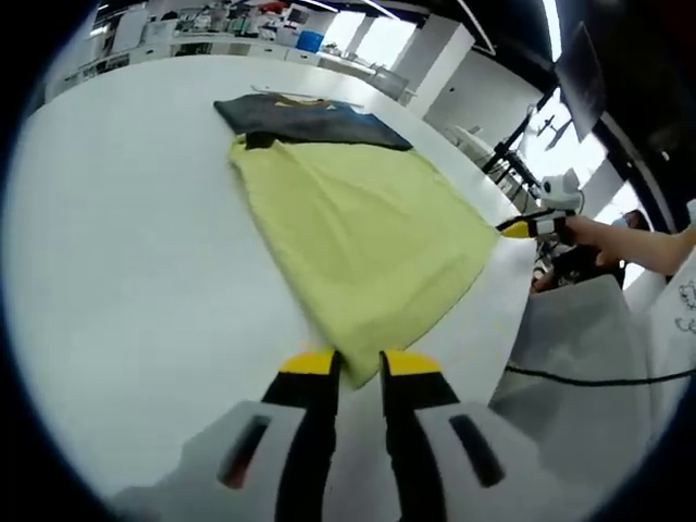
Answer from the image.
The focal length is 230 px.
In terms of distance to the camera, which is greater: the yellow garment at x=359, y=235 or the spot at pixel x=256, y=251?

That would be the yellow garment at x=359, y=235.

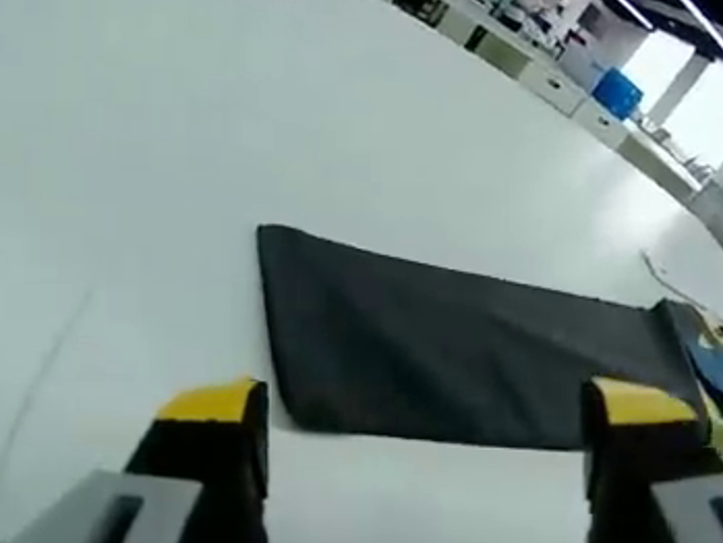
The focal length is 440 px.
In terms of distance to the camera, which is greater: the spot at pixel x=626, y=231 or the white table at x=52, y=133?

That would be the spot at pixel x=626, y=231.

